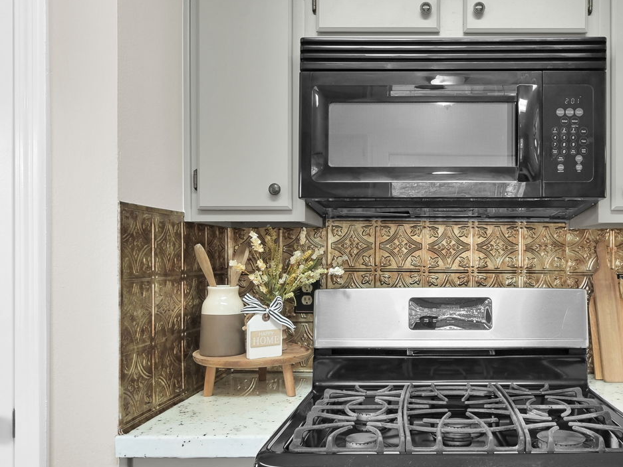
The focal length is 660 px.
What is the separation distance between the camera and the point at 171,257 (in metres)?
1.81

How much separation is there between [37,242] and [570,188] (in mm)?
1307

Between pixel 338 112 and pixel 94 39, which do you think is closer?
pixel 94 39

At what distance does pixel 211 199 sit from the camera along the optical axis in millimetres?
1842

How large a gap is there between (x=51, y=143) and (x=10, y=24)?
0.84 feet

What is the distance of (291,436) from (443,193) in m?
0.75

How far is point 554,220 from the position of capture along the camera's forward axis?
6.83 feet

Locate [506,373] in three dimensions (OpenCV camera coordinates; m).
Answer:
(0.59, 0.42, 1.90)

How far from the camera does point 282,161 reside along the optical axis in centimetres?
182

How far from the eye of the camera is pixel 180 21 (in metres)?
1.83

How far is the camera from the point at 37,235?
1.45 metres

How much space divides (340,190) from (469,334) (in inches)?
23.2

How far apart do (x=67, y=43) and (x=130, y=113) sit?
188mm

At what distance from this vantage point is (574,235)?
208 centimetres

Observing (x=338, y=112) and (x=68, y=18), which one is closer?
(x=68, y=18)

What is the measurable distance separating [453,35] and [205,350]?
3.59 ft

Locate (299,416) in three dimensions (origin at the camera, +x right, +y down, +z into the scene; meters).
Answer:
(-0.02, 0.46, 1.64)

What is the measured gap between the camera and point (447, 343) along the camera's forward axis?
6.28 feet

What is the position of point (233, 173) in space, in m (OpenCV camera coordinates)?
(-0.21, -0.16, 1.84)

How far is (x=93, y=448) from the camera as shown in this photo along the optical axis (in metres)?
1.46
